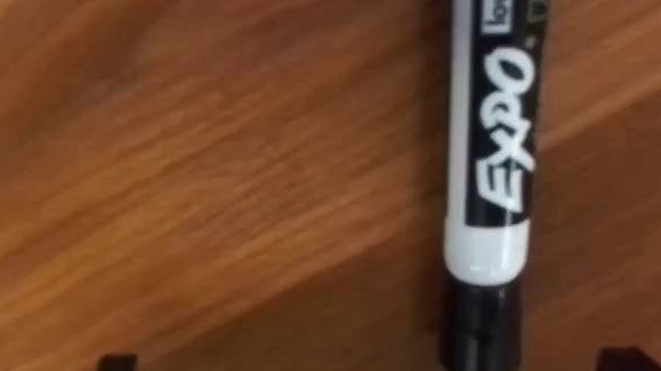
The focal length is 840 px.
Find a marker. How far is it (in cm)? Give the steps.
Pixel: (494, 233)
Endpoints: (448, 127), (534, 130)
Size in the image = √((534 - 448)² + (130 - 127)²) = 86 px
Physical size ≈ 1.6 cm
Depth = focal length · physical size / size in the image = 840 · 1.6 / 86 = 15.6 cm
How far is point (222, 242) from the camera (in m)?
0.195
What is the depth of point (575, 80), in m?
0.177
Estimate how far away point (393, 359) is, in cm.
20.8
